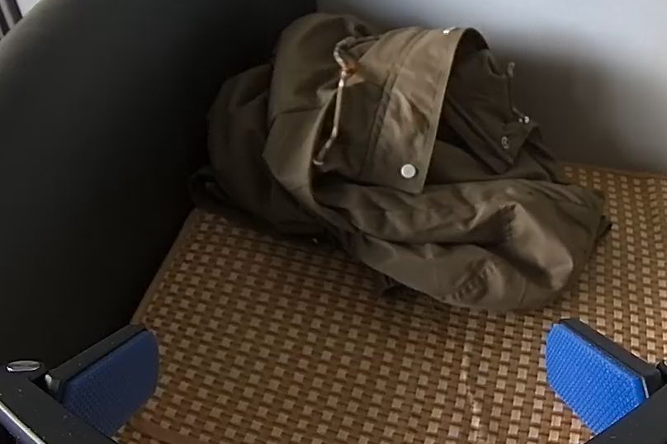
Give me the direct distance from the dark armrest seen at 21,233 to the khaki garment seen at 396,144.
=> As the crow flies, the dark armrest seen at 21,233 to the khaki garment seen at 396,144 is 35.2 cm.
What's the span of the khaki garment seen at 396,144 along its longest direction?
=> Measured end to end, the khaki garment seen at 396,144 is approximately 43.4 cm.
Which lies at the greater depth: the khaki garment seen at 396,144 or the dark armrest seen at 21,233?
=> Between the dark armrest seen at 21,233 and the khaki garment seen at 396,144, the one that lies farther from the camera is the khaki garment.
